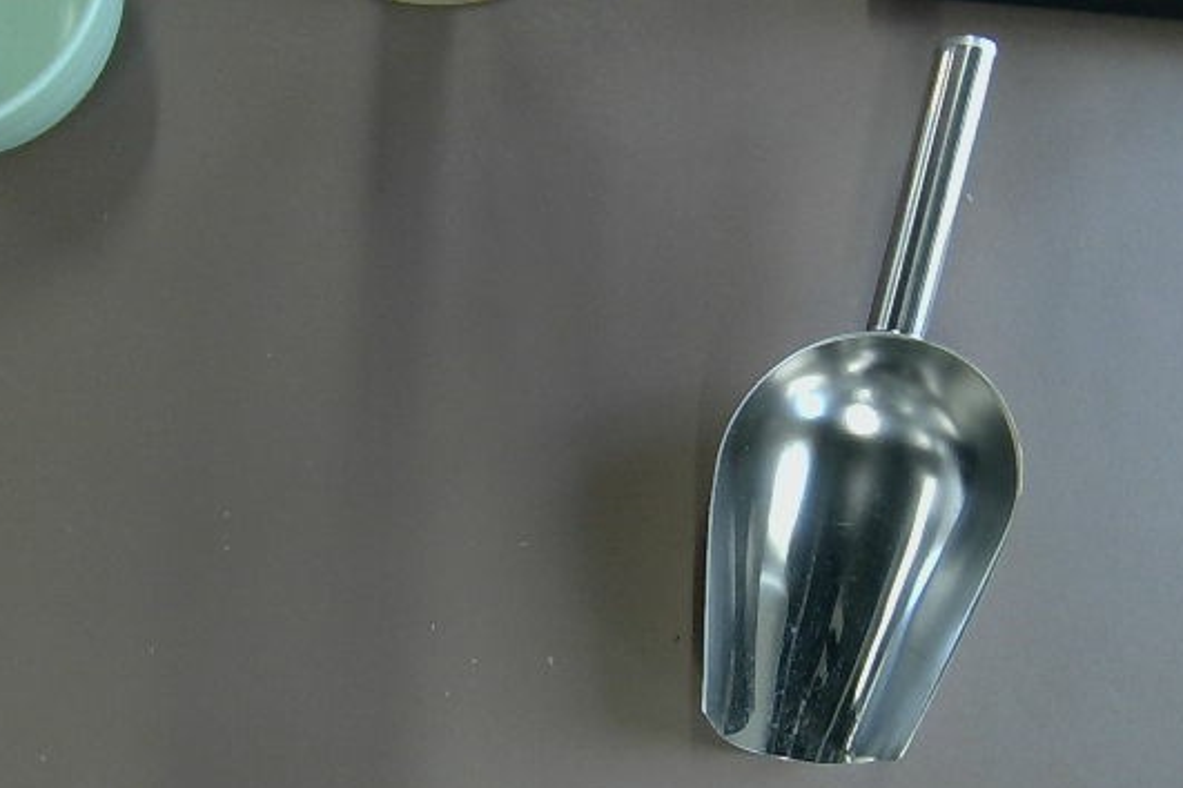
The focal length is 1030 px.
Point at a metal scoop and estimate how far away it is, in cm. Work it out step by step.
Location: (869, 455)
Endpoints: (778, 365), (1019, 445)
Apparent size = √((1019 - 778)² + (445 - 365)²) = 254 px
Physical size ≈ 7.9 cm
Distance = focal length × physical size / apparent size = 1030 × 7.9 / 254 = 32.0 cm
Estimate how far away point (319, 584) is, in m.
0.364
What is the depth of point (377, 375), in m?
0.367
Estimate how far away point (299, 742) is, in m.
0.362
